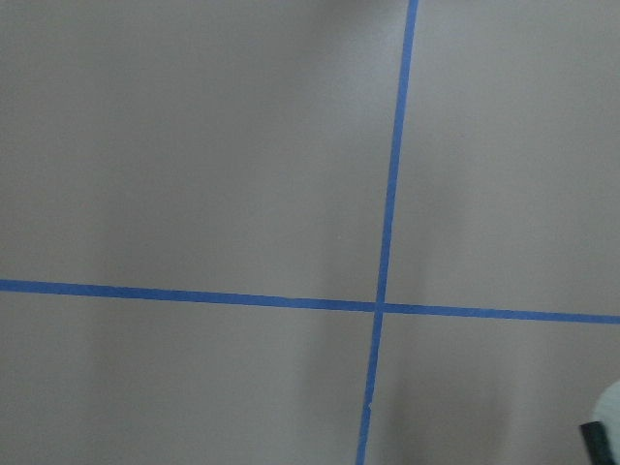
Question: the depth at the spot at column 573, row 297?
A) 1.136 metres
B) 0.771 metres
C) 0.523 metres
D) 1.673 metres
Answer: C

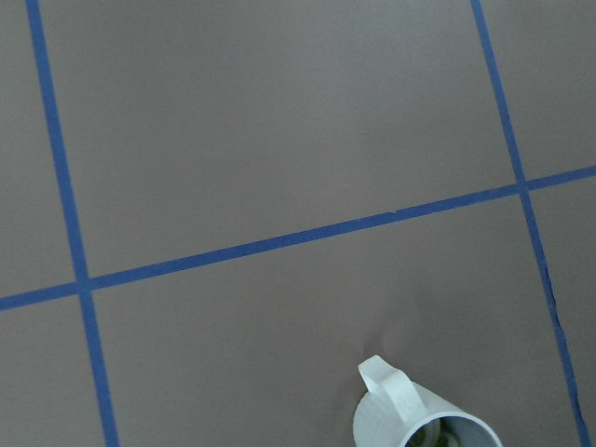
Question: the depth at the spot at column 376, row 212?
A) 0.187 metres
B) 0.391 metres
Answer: B

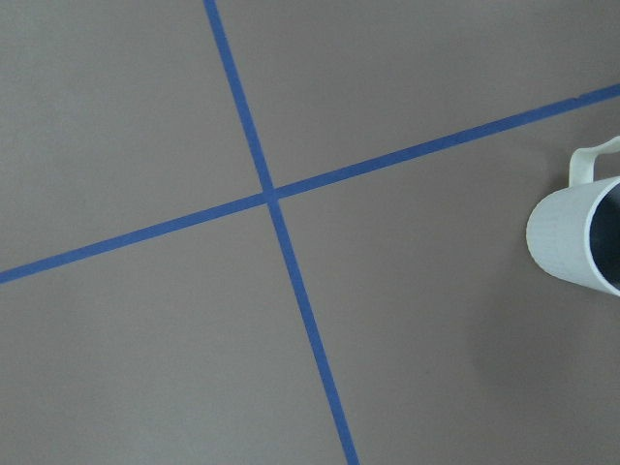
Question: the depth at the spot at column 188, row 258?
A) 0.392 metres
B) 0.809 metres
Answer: A

